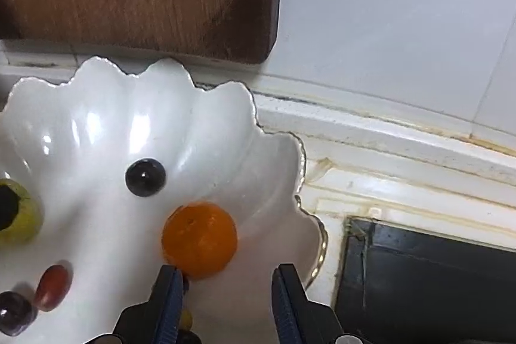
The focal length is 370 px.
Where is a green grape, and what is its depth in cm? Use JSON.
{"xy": [25, 222], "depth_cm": 22.4}
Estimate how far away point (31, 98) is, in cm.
26.2
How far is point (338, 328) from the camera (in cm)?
8.8
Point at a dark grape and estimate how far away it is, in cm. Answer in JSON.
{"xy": [145, 176], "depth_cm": 25.0}
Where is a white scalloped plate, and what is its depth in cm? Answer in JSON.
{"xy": [102, 124], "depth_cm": 28.3}
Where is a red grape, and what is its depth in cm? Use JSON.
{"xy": [53, 286], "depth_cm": 20.4}
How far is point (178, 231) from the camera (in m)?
0.21
